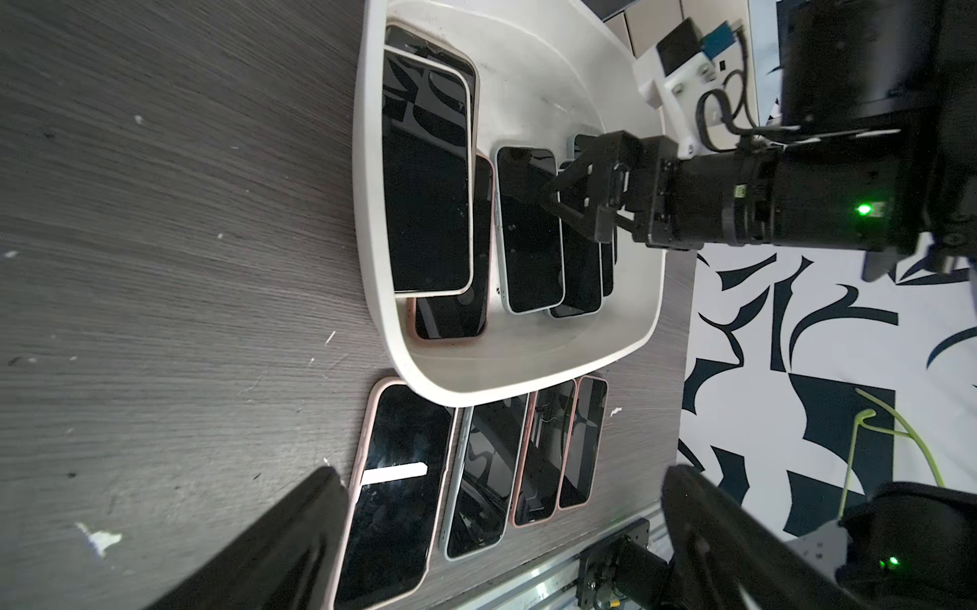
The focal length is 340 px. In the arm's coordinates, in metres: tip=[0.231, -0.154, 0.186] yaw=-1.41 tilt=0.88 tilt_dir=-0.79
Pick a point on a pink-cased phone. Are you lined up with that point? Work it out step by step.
Pink-cased phone: pixel (384, 382)
Spot straight below the gripper: (308, 378)
Error right in the picture ≈ 0.049 m
Error up in the picture ≈ -0.010 m
Picture right, in the arm's axes = (cos(yaw), sin(yaw)) = (cos(-1.41), sin(-1.41)) = (0.160, -0.987)
Picture up, in the arm's axes = (-sin(yaw), cos(yaw)) = (0.987, 0.160)
Move = error right × picture right + error up × picture up = 0.049 × (0.160, -0.987) + (-0.010) × (0.987, 0.160) = (-0.002, -0.050) m
New position = tip + move = (0.231, -0.154) + (-0.002, -0.050) = (0.229, -0.204) m
Length of the move = √((-0.002)² + (-0.050)²) = 0.050 m
Lined up (within 0.02 m)? 0.050 ≥ 0.02, so no
